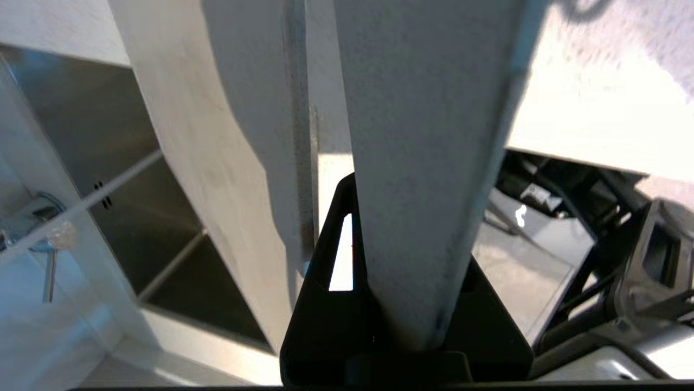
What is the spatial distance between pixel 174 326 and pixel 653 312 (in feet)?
2.679

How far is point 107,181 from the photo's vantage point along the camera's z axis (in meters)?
0.584

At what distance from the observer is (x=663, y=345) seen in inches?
12.54

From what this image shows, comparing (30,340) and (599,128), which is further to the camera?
(30,340)

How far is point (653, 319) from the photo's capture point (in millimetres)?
344

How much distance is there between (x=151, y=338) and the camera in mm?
853

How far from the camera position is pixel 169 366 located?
875mm

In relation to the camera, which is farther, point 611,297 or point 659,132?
point 611,297

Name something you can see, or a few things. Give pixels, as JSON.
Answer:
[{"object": "board", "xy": [423, 163]}]

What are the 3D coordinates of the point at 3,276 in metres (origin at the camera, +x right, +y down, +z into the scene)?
(-0.578, 0.133, 0.579)

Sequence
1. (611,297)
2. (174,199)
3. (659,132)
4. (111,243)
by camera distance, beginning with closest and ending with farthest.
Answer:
1. (659,132)
2. (611,297)
3. (111,243)
4. (174,199)

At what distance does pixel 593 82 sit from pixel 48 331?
95.1 centimetres

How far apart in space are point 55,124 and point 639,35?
25.59 inches

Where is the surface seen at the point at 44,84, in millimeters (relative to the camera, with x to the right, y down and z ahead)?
(-401, -146, 454)

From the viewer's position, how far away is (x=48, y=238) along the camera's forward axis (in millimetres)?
518

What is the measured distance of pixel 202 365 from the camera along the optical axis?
33.65 inches

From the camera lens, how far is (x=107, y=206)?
0.606m

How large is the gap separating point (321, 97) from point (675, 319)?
1.249 ft
